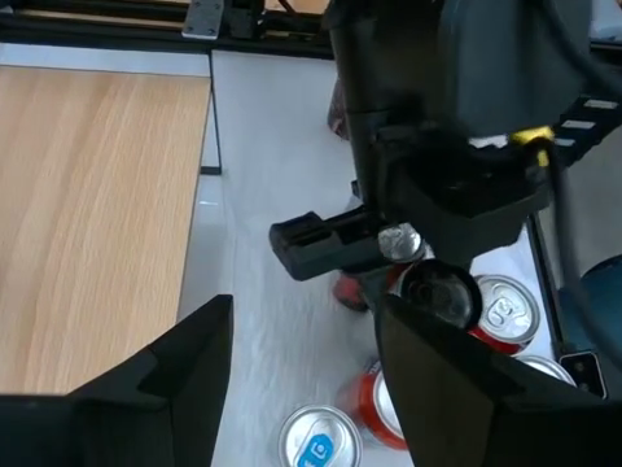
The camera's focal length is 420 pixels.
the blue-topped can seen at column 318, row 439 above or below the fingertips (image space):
below
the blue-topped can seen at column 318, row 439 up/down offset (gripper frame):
down 15 centimetres
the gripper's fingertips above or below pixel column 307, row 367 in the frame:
above
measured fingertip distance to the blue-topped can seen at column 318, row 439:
18 centimetres
